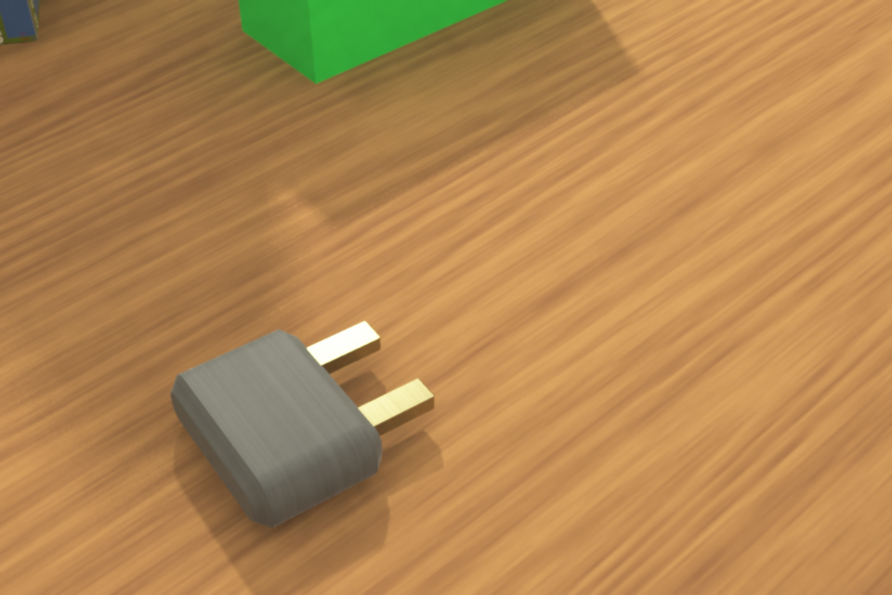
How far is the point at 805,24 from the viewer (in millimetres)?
404

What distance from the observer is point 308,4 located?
0.363 m

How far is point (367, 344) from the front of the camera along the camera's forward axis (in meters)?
0.286

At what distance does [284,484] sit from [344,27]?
0.560ft

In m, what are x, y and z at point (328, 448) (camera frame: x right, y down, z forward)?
(-0.024, 0.030, 0.257)

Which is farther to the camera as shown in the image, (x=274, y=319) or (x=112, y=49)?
(x=112, y=49)

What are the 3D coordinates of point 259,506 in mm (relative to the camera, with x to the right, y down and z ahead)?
(-37, 41, 251)

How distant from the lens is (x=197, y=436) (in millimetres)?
268

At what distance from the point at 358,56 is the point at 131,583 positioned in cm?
19.1

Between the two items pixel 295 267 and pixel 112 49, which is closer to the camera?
pixel 295 267

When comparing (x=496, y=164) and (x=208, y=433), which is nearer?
(x=208, y=433)

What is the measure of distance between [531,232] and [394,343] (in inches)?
2.09

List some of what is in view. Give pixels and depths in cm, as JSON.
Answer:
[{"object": "charger", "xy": [290, 420], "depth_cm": 26.2}]

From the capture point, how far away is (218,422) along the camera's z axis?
262mm

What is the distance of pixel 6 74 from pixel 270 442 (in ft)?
0.617

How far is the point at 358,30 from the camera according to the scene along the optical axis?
1.249 feet

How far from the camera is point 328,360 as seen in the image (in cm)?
28.2

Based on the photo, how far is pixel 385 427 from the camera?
0.886 feet
